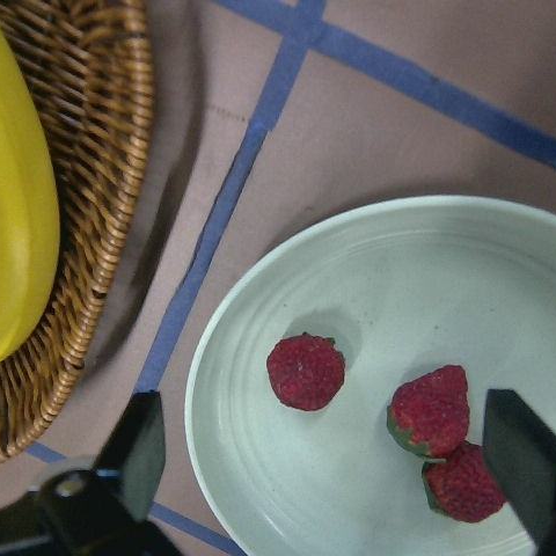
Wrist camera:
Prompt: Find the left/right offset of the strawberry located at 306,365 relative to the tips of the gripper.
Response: Left: 0.4 centimeters

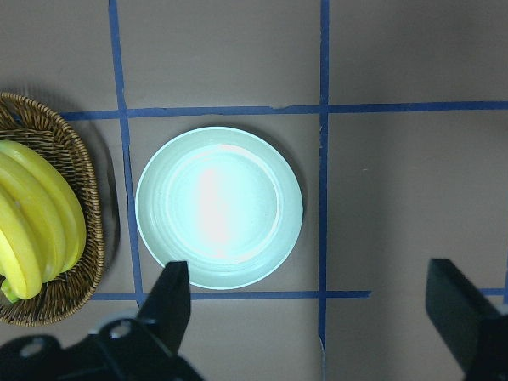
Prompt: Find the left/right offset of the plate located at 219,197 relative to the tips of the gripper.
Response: Left: 9.1 centimeters

